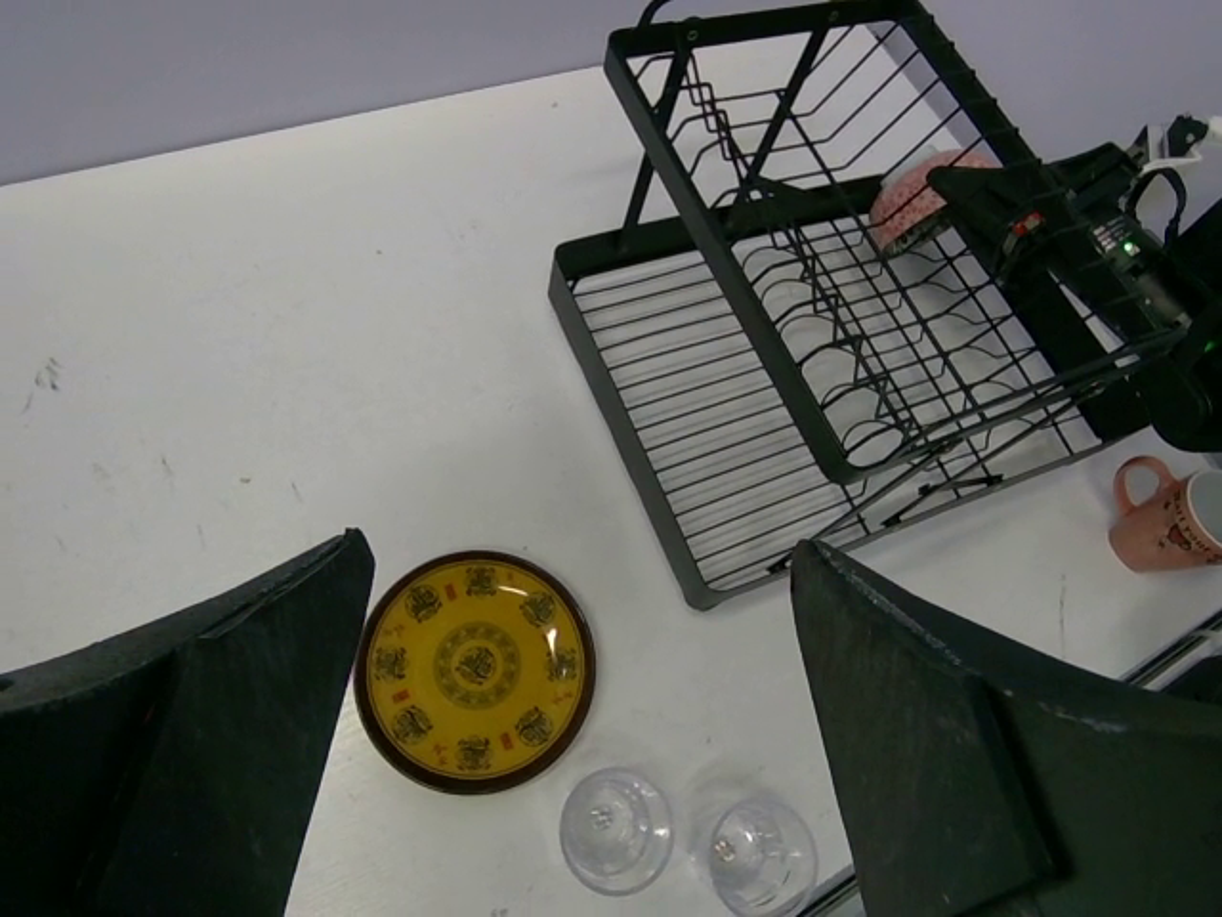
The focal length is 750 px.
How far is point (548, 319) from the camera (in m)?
0.603
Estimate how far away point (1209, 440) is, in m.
0.456
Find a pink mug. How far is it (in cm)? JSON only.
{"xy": [1156, 516], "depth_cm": 56.9}
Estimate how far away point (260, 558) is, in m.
0.492
